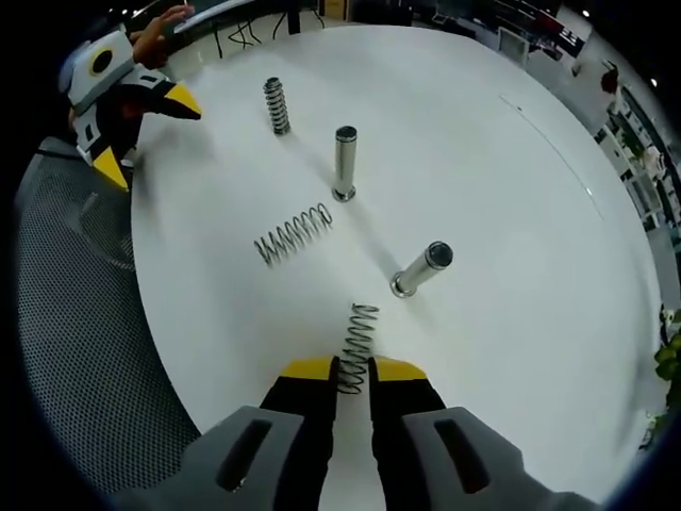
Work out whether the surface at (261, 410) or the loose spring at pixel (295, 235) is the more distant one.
the loose spring at pixel (295, 235)
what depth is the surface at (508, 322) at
134 mm
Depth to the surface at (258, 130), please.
185 mm
